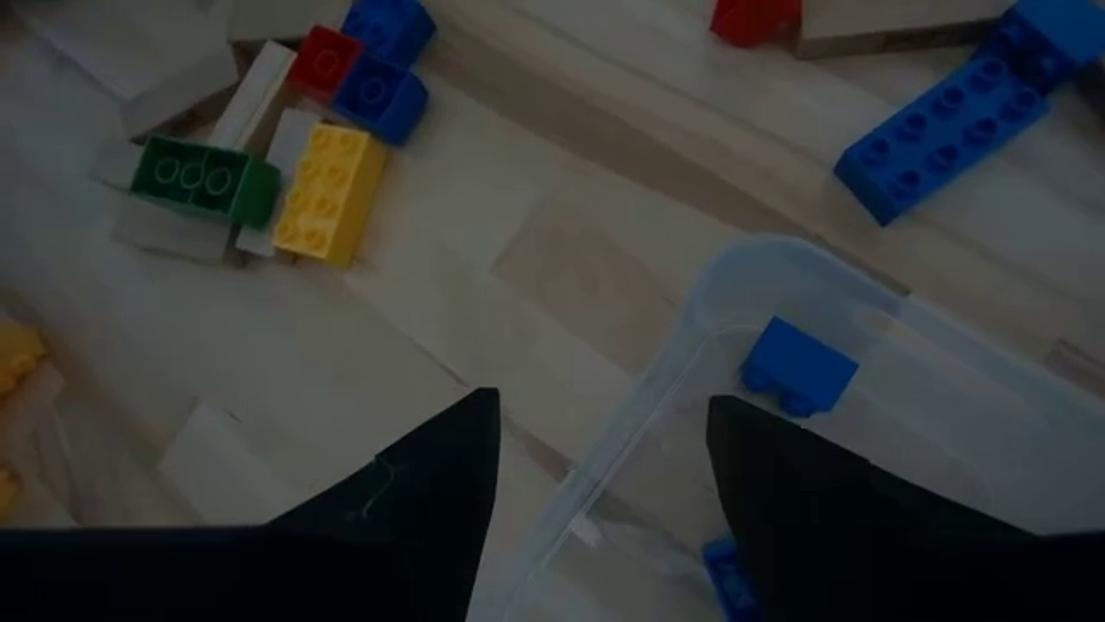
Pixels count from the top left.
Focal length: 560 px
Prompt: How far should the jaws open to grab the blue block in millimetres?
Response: That'd be about 32 millimetres.

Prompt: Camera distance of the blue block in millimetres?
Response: Close to 192 millimetres.

